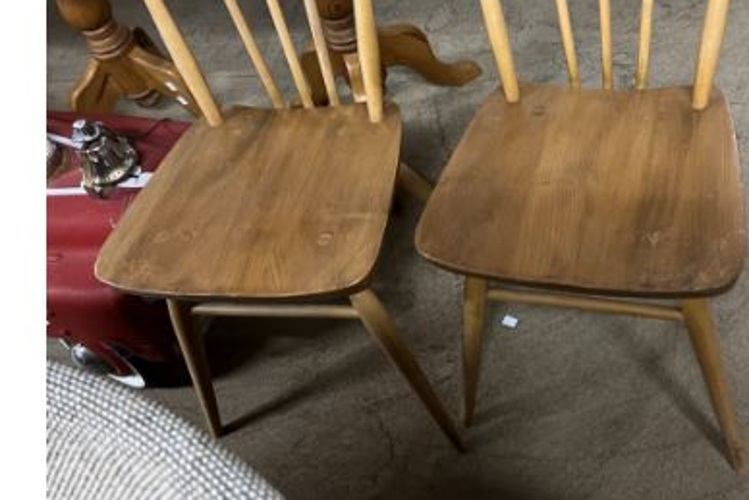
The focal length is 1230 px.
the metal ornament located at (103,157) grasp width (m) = 0.09
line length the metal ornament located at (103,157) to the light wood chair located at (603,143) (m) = 0.64
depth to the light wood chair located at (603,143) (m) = 1.36
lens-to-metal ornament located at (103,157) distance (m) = 1.56
